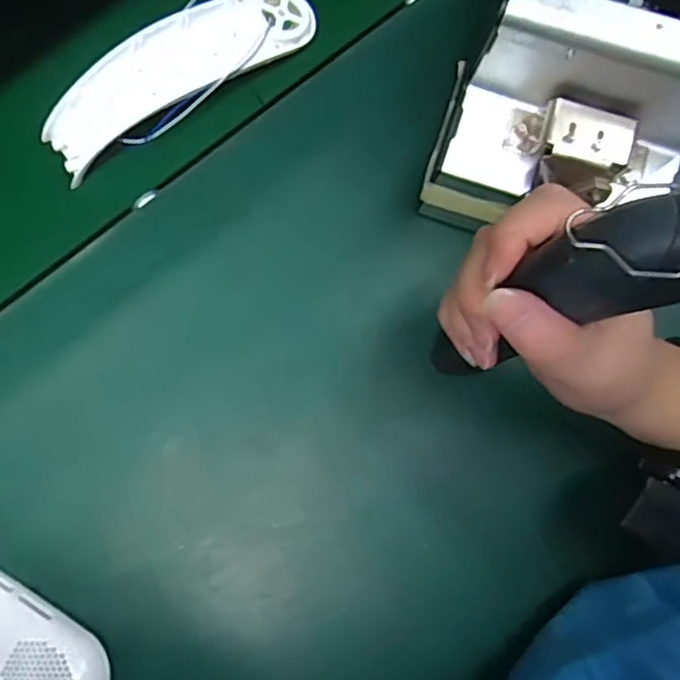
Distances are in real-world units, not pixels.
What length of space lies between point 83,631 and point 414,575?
0.187 meters

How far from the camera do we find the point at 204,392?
43.8 cm

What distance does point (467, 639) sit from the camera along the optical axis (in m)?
0.397

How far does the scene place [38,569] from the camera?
1.382 ft

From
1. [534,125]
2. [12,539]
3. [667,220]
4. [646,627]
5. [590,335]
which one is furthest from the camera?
[12,539]

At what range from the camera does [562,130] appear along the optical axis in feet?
1.167

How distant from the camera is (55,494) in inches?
16.95

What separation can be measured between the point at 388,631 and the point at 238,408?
151 millimetres

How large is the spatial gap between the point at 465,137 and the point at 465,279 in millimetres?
159

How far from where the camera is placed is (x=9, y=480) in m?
0.427

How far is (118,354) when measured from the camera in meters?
0.441

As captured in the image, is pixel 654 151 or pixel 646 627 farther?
pixel 654 151

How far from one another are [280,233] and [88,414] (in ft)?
0.552

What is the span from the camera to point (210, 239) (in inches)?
17.01

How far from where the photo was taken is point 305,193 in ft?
1.384

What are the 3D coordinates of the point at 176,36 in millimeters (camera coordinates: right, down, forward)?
(-107, -198, 426)

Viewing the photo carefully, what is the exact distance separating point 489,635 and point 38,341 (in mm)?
318

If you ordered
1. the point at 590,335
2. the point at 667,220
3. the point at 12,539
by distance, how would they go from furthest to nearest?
the point at 12,539
the point at 590,335
the point at 667,220

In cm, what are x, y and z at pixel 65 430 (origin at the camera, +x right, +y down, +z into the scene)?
(-17.5, 5.6, 43.6)

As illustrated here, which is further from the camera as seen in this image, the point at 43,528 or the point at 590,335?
the point at 43,528

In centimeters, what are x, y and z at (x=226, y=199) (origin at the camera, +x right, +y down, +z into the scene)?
(-7.2, -8.9, 42.6)

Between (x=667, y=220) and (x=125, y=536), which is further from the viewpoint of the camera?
(x=125, y=536)

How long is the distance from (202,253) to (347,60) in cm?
15.9
